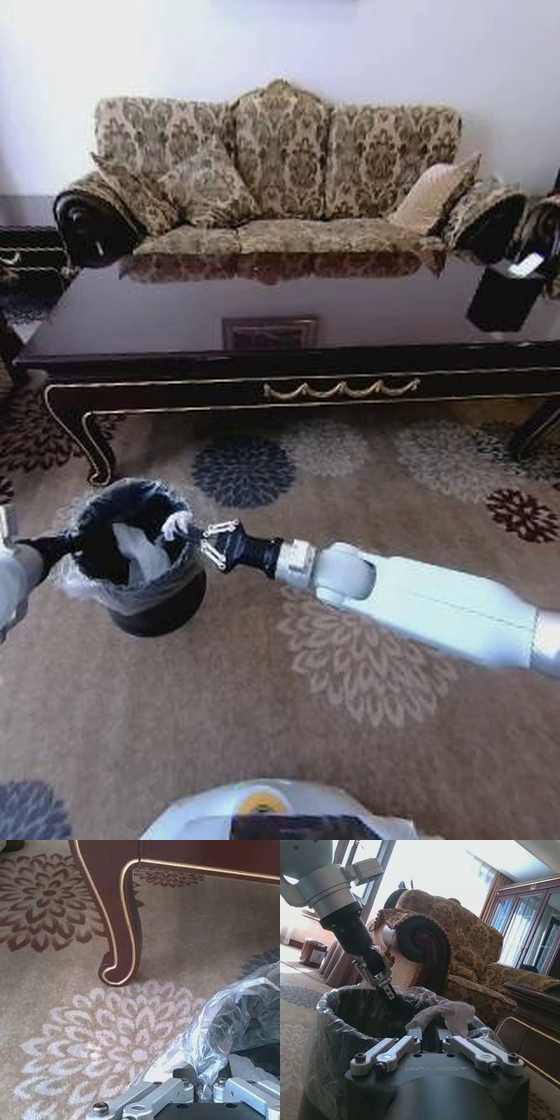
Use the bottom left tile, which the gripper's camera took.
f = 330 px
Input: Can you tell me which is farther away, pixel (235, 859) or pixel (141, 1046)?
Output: pixel (141, 1046)
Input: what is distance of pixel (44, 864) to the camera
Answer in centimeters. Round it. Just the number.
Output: 124
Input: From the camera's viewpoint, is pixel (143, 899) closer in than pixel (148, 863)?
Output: no
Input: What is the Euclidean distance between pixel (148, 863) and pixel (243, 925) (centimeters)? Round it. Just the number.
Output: 53
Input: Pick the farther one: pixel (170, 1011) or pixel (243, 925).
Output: pixel (243, 925)
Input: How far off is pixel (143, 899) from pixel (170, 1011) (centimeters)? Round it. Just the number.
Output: 49
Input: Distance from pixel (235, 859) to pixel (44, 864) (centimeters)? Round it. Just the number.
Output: 86
